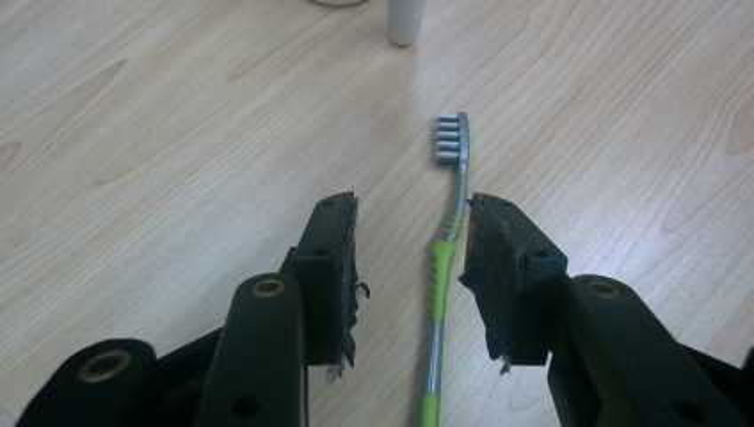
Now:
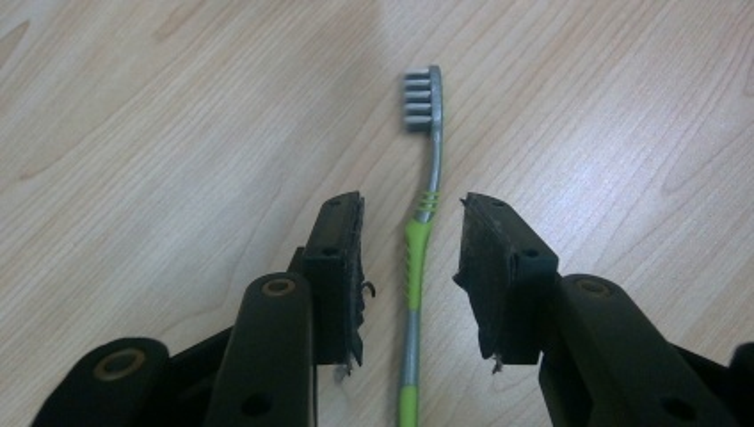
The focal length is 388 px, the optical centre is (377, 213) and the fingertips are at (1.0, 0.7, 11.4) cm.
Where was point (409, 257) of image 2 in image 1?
[436, 272]
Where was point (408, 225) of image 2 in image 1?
[435, 244]
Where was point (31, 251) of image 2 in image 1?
[92, 248]
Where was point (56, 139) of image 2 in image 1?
[131, 153]
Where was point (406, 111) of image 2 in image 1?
[437, 147]
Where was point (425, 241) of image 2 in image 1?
[451, 259]
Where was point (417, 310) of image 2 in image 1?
[441, 322]
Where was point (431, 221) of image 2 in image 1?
[456, 241]
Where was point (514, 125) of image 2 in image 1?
[530, 166]
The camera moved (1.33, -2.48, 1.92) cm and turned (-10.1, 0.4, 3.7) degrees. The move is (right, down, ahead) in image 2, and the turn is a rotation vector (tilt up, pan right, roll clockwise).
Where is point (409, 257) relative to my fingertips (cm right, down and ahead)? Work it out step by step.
Match in image 1: (436, 272)
Lens distortion: small
Corrected for the turn = (436, 272) rotated by (10.1, -0.4, -3.7) degrees = (434, 199)
Parallax in y = 199 - 257 = -58 px
Pixels from centre = 199 - 213 = -14 px
Depth = (focal length * move down - pixels from centre * move ahead) / parallax = (388 * (-2.48) - (-14) * 1.92) / (-58) = (-962.24 - (-26.88)) / (-58) = -935.36 / (-58) = 16.1 cm
Right of the camera = (x - centre x) * depth / focal length = (409 - 377) * 16.1 / 388 = 1.3 cm
Down from the camera = (y - centre y) * depth / focal length = (257 - 213) * 16.1 / 388 = 1.8 cm
From the fingertips = (right, down, depth) - fingertips = (1.3, 1.8, 16.1) - (1.0, 0.7, 11.4) = (0.3, 1.1, 4.7) cm
Would closing now pinch that exact spot? no
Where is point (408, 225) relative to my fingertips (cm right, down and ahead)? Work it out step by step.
Match in image 1: (435, 244)
Lens distortion: small
Corrected for the turn = (435, 244) rotated by (10.1, -0.4, -3.7) degrees = (432, 172)
Parallax in y = 172 - 225 = -53 px
Pixels from centre = 172 - 213 = -41 px
Depth = (focal length * move down - pixels from centre * move ahead) / parallax = (388 * (-2.48) - (-41) * 1.92) / (-53) = (-962.24 - (-78.72)) / (-53) = -883.52 / (-53) = 16.7 cm
Right of the camera = (x - centre x) * depth / focal length = (408 - 377) * 16.7 / 388 = 1.3 cm
Down from the camera = (y - centre y) * depth / focal length = (225 - 213) * 16.7 / 388 = 0.5 cm
From the fingertips = (right, down, depth) - fingertips = (1.3, 0.5, 16.7) - (1.0, 0.7, 11.4) = (0.3, -0.2, 5.3) cm
Would closing now pinch that exact spot? no
